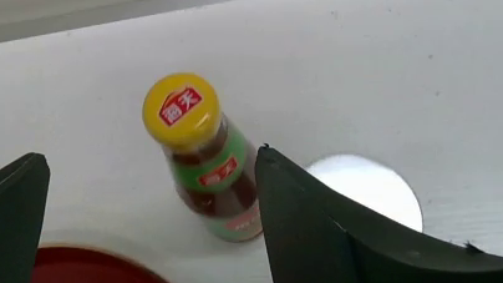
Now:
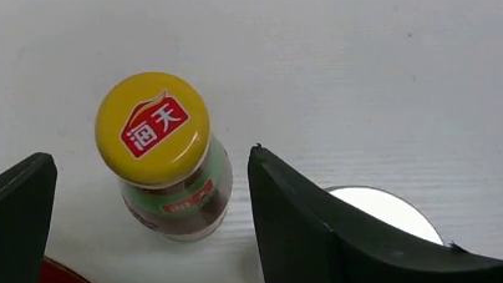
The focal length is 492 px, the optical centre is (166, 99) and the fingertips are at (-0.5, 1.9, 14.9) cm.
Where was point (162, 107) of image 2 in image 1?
[185, 94]
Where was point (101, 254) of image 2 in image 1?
[171, 257]
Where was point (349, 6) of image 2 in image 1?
[372, 37]
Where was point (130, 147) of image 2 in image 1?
[164, 121]
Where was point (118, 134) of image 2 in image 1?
[157, 112]
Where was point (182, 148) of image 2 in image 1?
[199, 120]
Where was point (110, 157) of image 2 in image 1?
[152, 130]
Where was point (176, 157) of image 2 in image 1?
[195, 125]
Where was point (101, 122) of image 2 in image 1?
[145, 107]
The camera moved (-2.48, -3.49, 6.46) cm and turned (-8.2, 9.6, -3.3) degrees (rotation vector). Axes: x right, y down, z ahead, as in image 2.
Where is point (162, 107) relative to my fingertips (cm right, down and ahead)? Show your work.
Match in image 1: (185, 94)
Lens distortion: small
With the camera's turn undone = (185, 94) rotated by (8.2, -9.6, 3.3) degrees = (104, 21)
Shift in y = 21 − 107 = -86 px
Pixels from centre = 21 − 99 = -78 px
Depth = (focal length × move down − pixels from centre × move ahead) ÷ shift = (492 × (-3.49) − (-78) × 6.46) ÷ (-86) = (-1717.08 − (-503.88)) ÷ (-86) = -1213.2 ÷ (-86) = 14.1 cm
Right of the camera = (x − centre x) × depth ÷ focal length = (162 − 166) × 14.1 ÷ 492 = -0.1 cm
Down from the camera = (y − centre y) × depth ÷ focal length = (107 − 99) × 14.1 ÷ 492 = 0.2 cm
Offset = (right, down, depth) − fingertips = (-0.1, 0.2, 14.1) − (-0.5, 1.9, 14.9) = (0.4, -1.7, -0.8) cm
Between the fingers? maybe
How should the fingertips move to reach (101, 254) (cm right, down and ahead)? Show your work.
Match in image 1: (171, 257)
Lens distortion: small
With the camera's turn undone = (171, 257) rotated by (8.2, -9.6, 3.3) degrees = (82, 181)
Shift in y = 181 − 254 = -73 px
Pixels from centre = 181 − 99 = 82 px
Depth = (focal length × move down − pixels from centre × move ahead) ÷ shift = (492 × (-3.49) − 82 × 6.46) ÷ (-73) = (-1717.08 − 529.72) ÷ (-73) = -2246.8 ÷ (-73) = 30.8 cm
Right of the camera = (x − centre x) × depth ÷ focal length = (101 − 166) × 30.8 ÷ 492 = -4.1 cm
Down from the camera = (y − centre y) × depth ÷ focal length = (254 − 99) × 30.8 ÷ 492 = 9.7 cm
Offset = (right, down, depth) − fingertips = (-4.1, 9.7, 30.8) − (-0.5, 1.9, 14.9) = (-3.6, 7.8, 15.9) cm
Between the fingers? no
